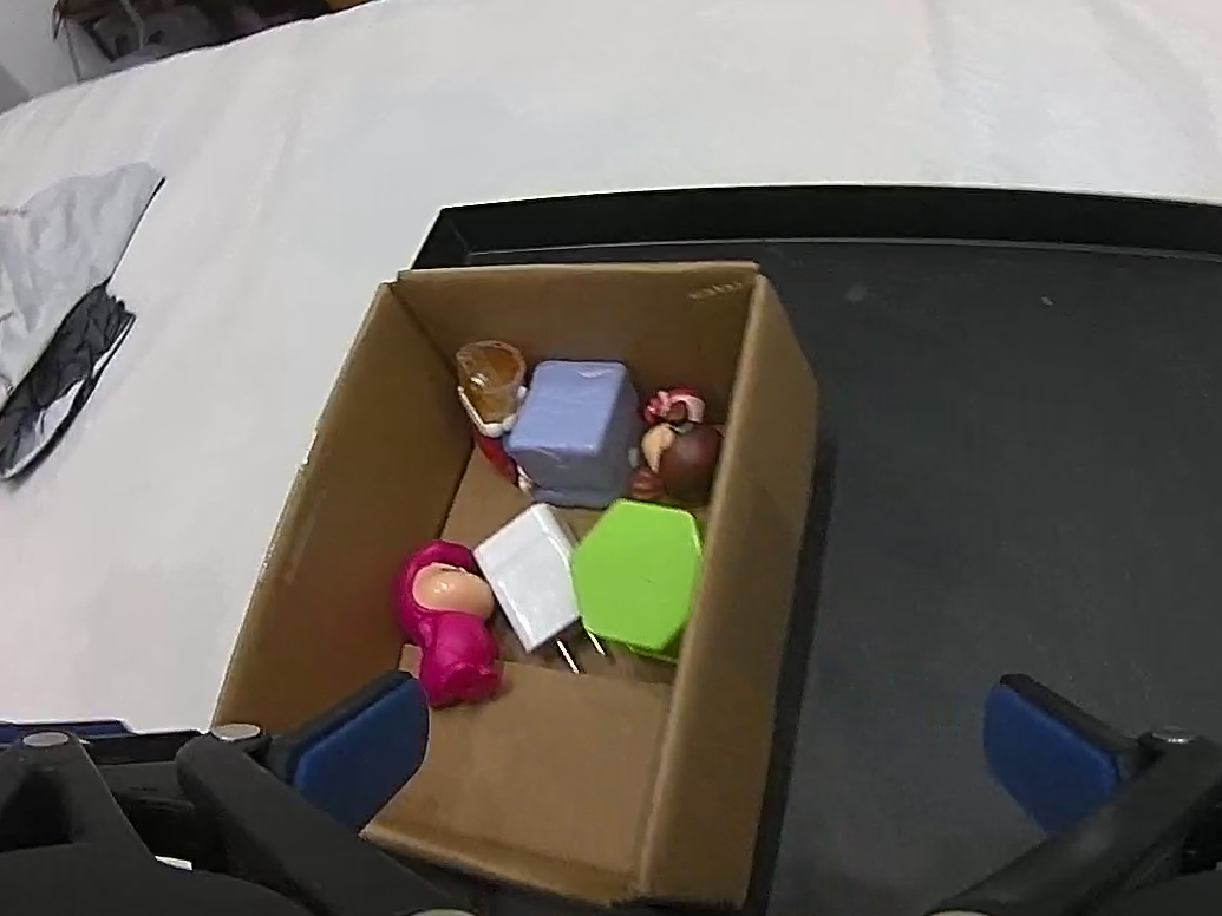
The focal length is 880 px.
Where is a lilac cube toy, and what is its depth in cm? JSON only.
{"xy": [575, 432], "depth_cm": 32.9}
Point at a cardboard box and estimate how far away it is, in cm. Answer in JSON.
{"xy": [608, 784], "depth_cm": 30.3}
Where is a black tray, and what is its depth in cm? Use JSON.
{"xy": [1067, 481], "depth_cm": 33.4}
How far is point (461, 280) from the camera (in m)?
0.32
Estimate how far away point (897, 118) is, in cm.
44.9
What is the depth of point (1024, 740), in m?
0.11
